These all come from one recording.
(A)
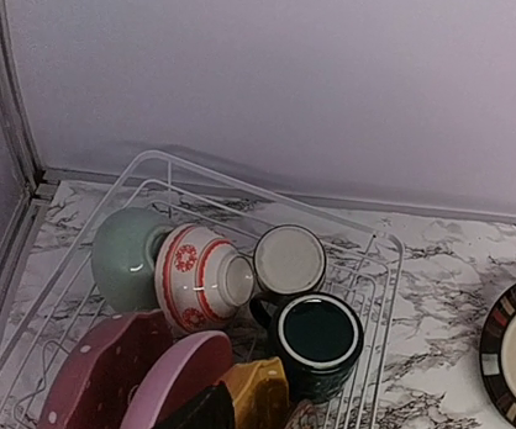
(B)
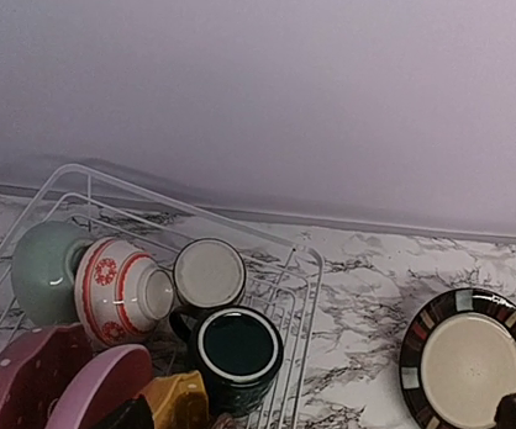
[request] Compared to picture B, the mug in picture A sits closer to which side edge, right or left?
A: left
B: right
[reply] B
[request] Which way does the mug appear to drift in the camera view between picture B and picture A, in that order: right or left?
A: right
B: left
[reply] A
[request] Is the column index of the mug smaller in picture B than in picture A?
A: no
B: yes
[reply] B
